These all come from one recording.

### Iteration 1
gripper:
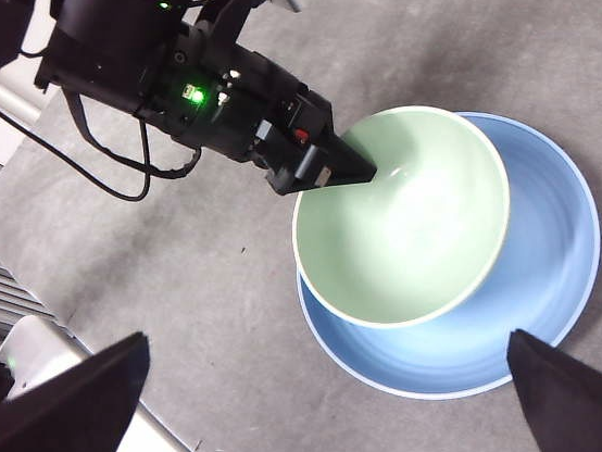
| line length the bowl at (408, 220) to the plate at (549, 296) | 3.9 inches |
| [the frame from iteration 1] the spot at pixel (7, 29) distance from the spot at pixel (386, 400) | 11.7 inches |
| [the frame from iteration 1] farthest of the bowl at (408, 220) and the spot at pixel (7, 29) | The bowl at (408, 220) |

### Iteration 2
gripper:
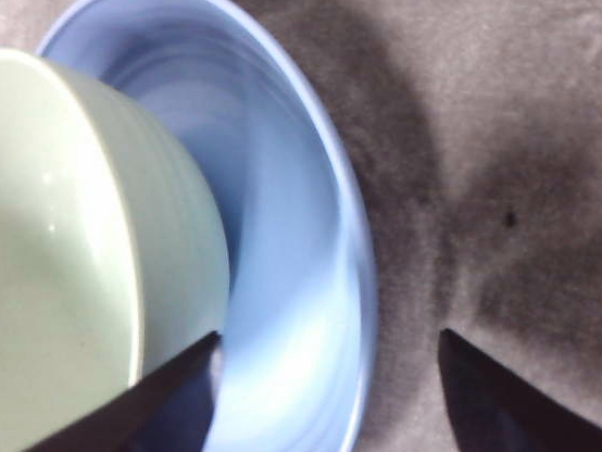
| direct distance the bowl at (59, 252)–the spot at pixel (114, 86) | 2.8 inches |
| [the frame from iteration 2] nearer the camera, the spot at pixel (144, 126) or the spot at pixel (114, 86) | The spot at pixel (144, 126) |
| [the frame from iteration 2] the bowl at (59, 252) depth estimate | 8.1 inches |
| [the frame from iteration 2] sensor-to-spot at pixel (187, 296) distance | 5.1 inches |
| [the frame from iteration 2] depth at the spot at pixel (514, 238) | 4.8 inches |
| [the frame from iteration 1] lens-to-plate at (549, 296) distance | 11.3 inches |
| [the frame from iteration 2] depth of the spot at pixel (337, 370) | 5.7 inches |
